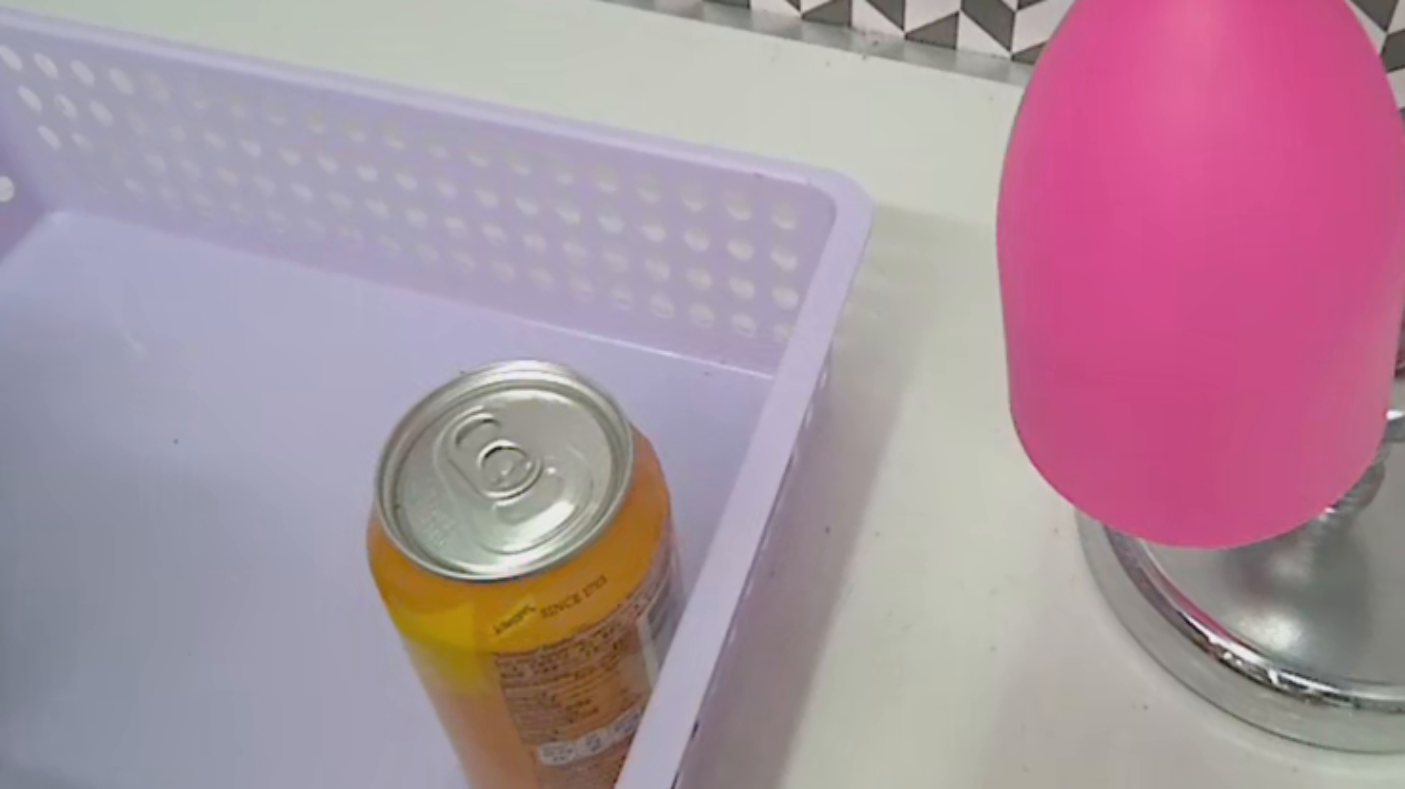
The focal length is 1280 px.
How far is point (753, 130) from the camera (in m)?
0.51
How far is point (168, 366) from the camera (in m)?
0.42
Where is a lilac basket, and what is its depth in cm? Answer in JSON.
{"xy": [98, 271], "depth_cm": 44.9}
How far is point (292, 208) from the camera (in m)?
0.43
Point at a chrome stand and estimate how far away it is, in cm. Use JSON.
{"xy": [1367, 635], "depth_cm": 35.0}
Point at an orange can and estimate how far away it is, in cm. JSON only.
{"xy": [517, 492], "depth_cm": 27.2}
